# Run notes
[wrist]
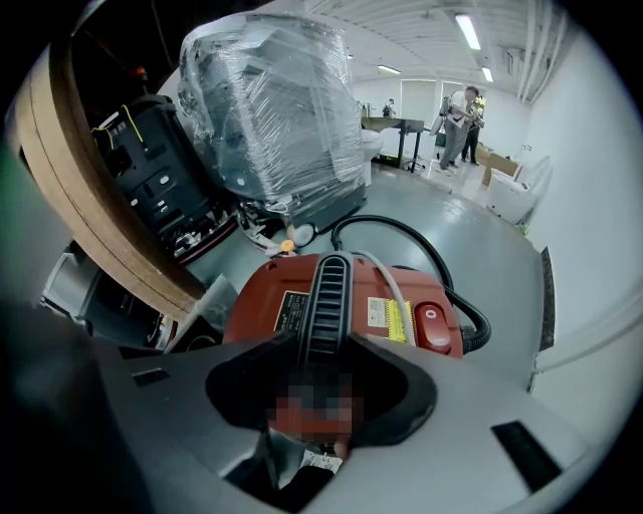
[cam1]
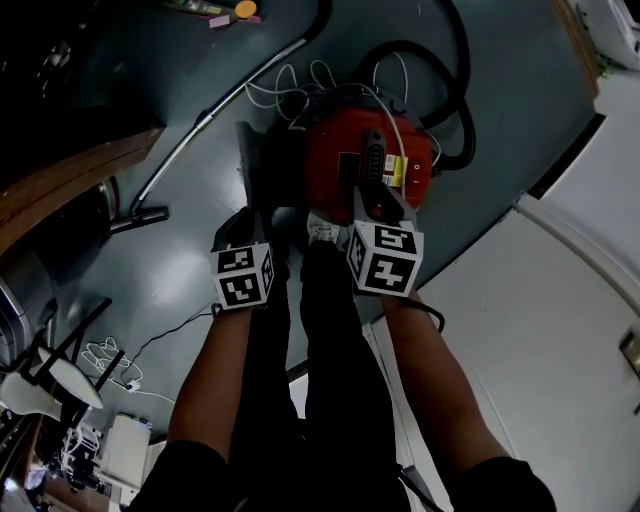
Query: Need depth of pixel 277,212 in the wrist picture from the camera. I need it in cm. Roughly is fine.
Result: Pixel 277,212 in the wrist picture sits about 64 centimeters away.
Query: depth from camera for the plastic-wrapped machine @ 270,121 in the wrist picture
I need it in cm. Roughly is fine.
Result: 38 centimeters.
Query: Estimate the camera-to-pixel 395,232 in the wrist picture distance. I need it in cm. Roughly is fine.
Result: The camera is 80 centimeters from pixel 395,232 in the wrist picture.
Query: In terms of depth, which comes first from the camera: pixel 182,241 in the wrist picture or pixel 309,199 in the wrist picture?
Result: pixel 309,199 in the wrist picture
